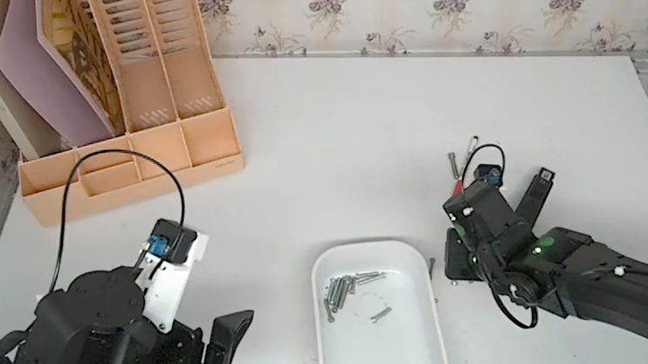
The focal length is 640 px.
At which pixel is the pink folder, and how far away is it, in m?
(17, 46), 0.839 m
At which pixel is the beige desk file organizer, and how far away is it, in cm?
(129, 10), 111.2 cm
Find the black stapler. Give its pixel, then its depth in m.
(530, 207), 0.988 m
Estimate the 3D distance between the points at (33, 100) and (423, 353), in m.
0.641
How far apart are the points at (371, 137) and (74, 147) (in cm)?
47.8
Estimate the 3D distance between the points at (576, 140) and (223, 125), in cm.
60.7
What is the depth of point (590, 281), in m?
0.583
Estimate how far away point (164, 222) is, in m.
0.558
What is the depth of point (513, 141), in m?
1.108
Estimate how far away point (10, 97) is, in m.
0.866
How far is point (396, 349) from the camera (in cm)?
88.5
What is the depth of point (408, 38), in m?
1.247
